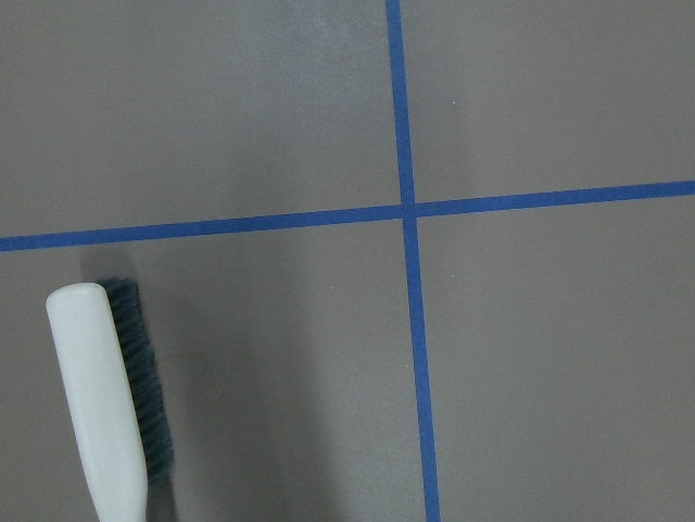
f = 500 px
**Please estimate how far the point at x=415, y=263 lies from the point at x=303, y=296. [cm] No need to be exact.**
The segment joining the point at x=415, y=263 and the point at x=303, y=296 has a length of 8 centimetres.

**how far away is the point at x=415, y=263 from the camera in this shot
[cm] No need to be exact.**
The estimated depth of the point at x=415, y=263 from the camera is 36 centimetres.

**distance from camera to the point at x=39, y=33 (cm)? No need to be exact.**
The depth of the point at x=39, y=33 is 36 centimetres.

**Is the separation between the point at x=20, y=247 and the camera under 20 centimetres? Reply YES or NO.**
NO

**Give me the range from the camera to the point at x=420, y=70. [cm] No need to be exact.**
The point at x=420, y=70 appears at a camera distance of 36 centimetres.

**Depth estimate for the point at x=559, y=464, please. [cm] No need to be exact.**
The depth of the point at x=559, y=464 is 35 centimetres.

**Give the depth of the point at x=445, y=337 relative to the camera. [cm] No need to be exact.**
Judging by eye, the point at x=445, y=337 is 36 centimetres from the camera.

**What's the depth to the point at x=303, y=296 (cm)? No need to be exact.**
The depth of the point at x=303, y=296 is 36 centimetres.

